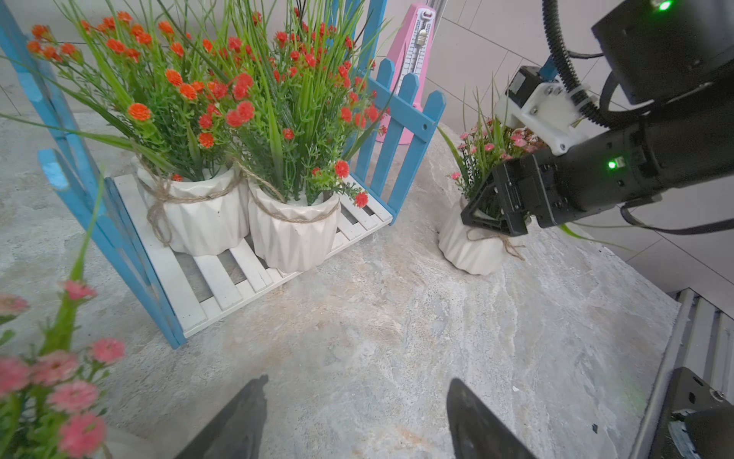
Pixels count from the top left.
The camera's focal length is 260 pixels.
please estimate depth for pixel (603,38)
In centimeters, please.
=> 15.8 centimeters
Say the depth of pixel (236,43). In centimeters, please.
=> 14.9 centimeters
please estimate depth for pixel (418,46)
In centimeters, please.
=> 42.6 centimeters
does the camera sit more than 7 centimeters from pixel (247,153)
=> yes
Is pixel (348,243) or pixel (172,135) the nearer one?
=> pixel (172,135)
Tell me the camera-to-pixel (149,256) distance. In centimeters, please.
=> 24.8 centimeters
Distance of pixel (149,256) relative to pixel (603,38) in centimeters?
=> 38.8 centimeters
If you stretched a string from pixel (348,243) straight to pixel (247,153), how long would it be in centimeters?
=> 16.0 centimeters
